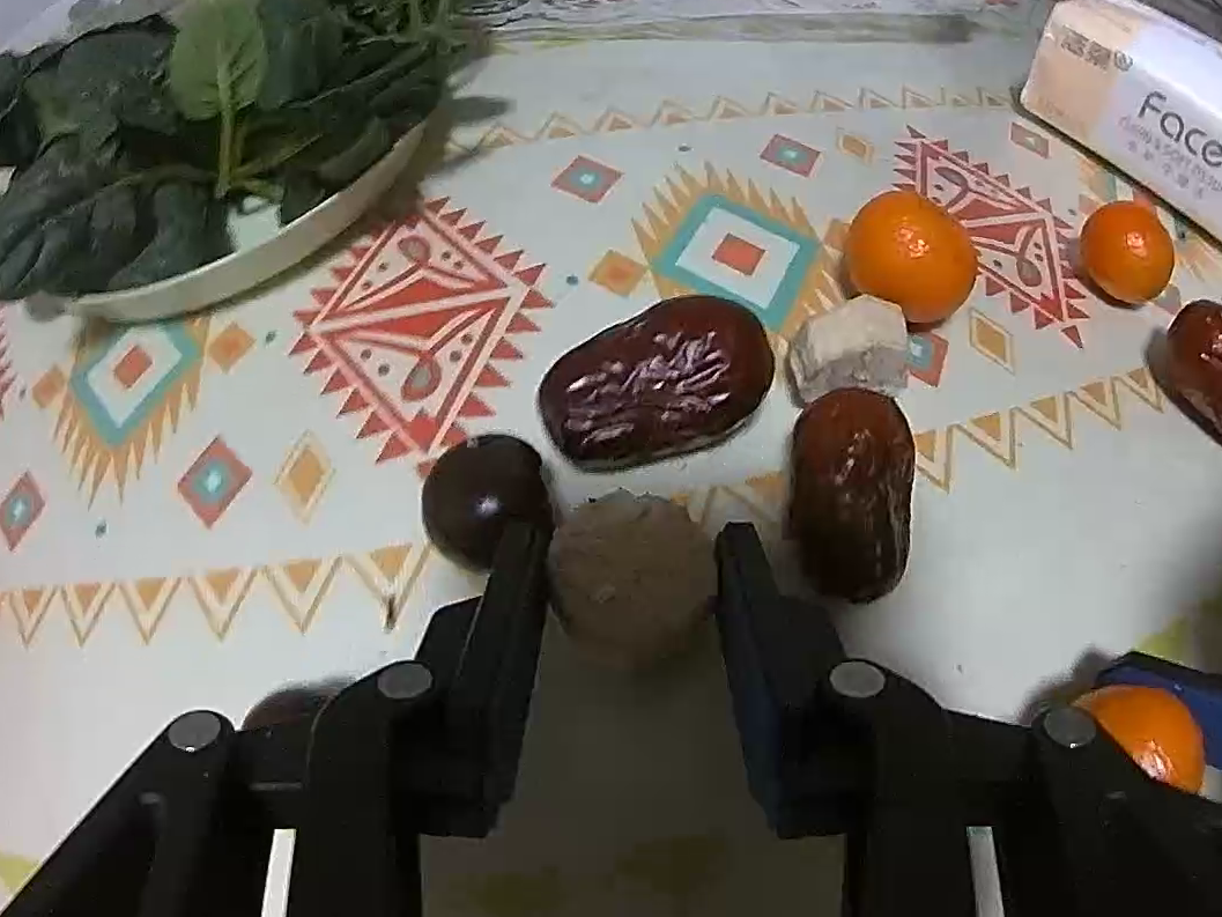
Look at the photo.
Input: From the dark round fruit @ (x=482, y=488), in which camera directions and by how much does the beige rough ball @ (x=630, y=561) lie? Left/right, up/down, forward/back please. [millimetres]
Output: 28 mm right, 8 mm down, 21 mm back.
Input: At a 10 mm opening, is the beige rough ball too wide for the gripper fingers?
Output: Yes.
